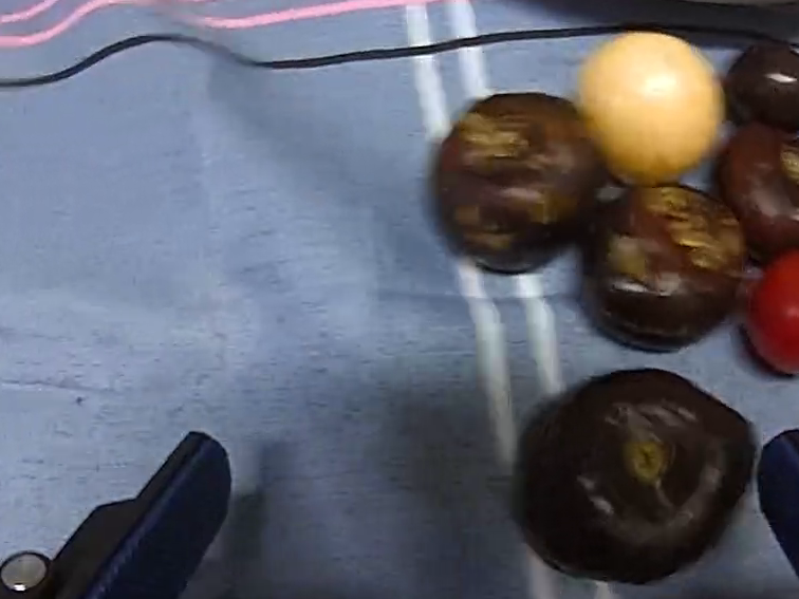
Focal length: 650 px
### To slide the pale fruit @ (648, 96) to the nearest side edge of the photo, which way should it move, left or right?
Right

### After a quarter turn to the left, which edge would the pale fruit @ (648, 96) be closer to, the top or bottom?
Top

